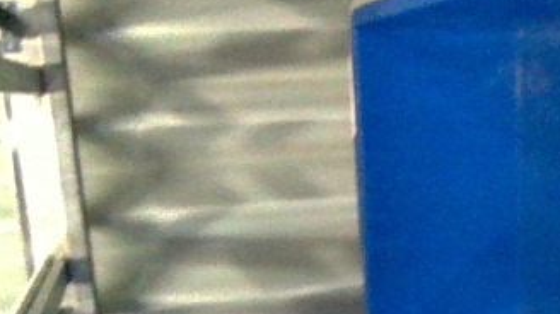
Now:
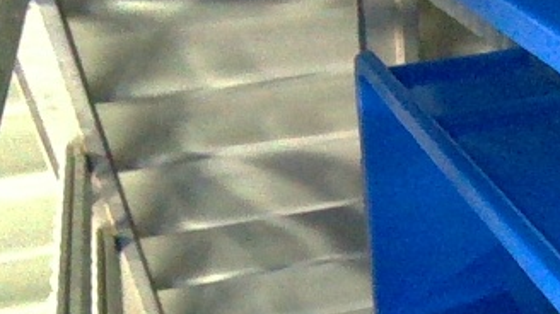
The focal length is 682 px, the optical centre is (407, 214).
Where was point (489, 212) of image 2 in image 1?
out of view
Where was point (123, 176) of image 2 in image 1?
out of view
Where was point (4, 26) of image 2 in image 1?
out of view
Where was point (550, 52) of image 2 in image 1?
out of view
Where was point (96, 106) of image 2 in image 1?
out of view
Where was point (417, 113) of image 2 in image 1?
out of view
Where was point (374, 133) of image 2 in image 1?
out of view
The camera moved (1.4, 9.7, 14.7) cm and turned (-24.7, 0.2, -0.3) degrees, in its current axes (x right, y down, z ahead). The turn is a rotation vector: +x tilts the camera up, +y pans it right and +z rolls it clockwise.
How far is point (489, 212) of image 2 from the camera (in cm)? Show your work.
Match in image 1: out of view, so can't triangulate
Depth ≈ 41.1 cm
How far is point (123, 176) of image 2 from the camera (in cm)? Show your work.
Match in image 1: out of view, so can't triangulate
Depth ≈ 123.5 cm
